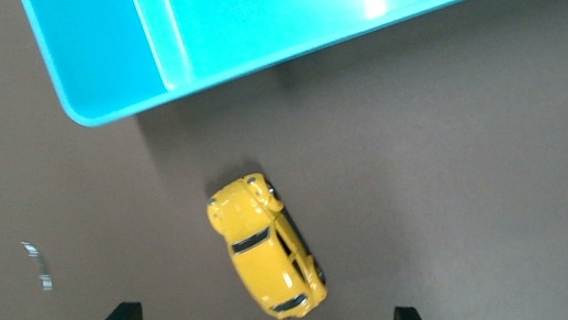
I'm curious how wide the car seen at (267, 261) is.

0.049m

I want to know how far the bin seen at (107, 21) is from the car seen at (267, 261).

0.174m

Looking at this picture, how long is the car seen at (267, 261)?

0.104m

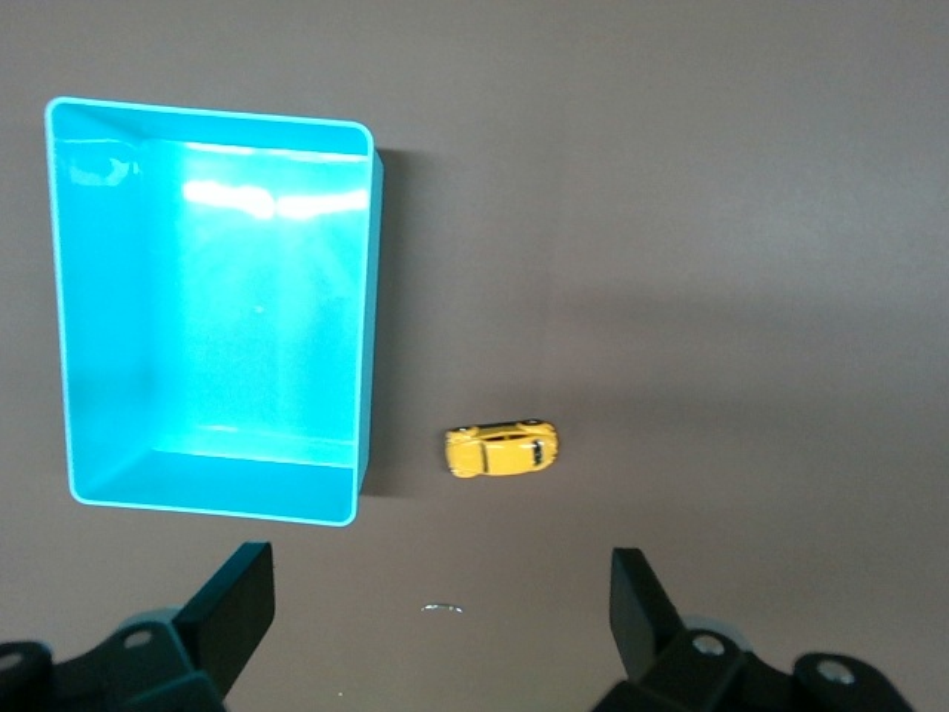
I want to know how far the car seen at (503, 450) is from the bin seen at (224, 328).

0.291m

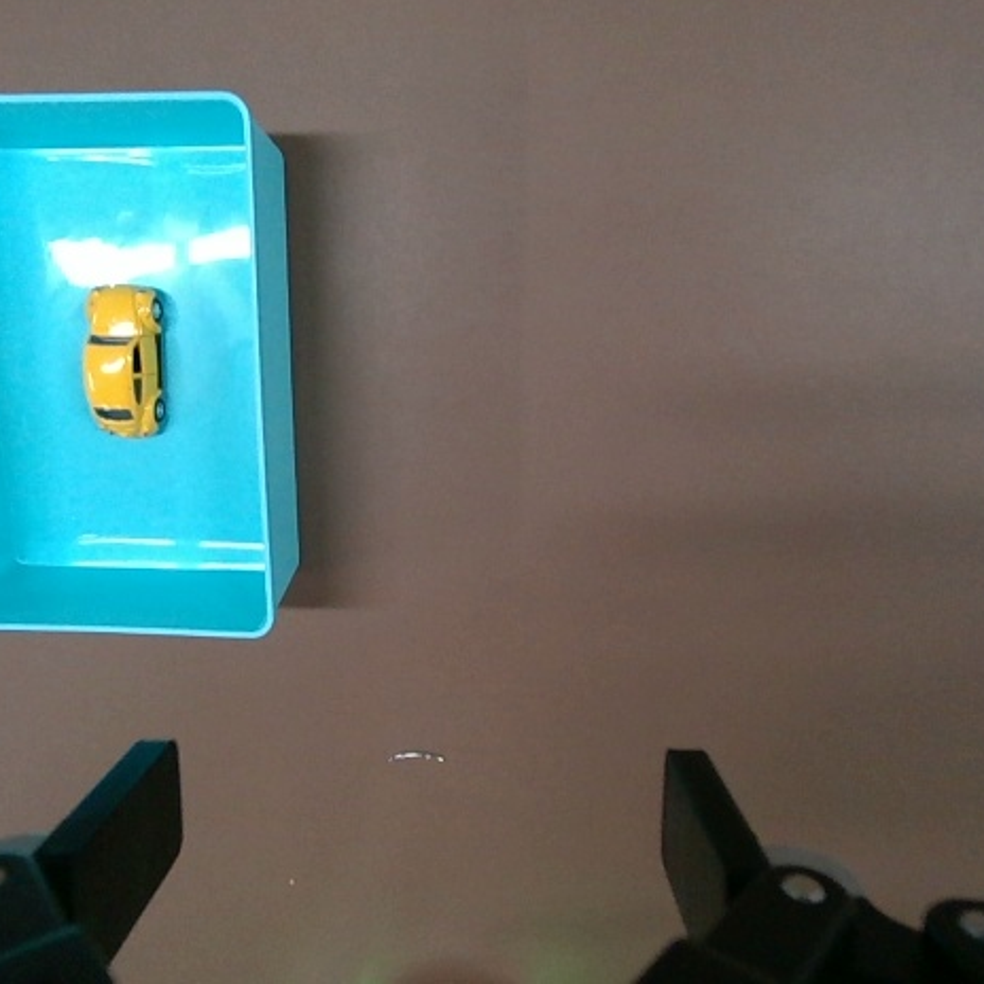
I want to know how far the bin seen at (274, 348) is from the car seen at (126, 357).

0.108m

